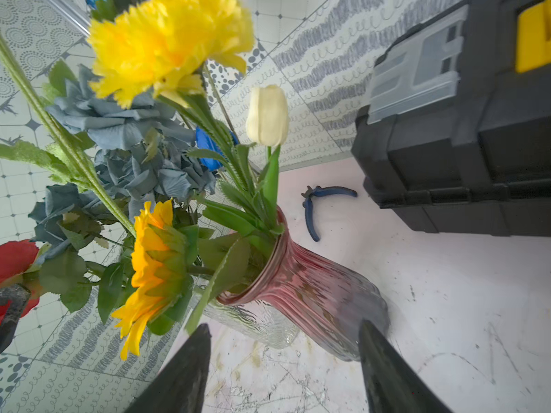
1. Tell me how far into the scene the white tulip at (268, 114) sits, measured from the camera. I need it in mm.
About 165 millimeters.
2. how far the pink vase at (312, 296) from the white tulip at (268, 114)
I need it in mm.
About 170 millimeters.
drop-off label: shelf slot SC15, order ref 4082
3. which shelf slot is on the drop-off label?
SC15
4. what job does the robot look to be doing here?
probably arranging flowers in a vase
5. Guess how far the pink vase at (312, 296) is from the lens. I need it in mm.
About 237 millimeters.
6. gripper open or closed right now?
open
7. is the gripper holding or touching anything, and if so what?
The fingers are around the lower part of the pinkish glass vase, but it's not clear whether they're touching it.
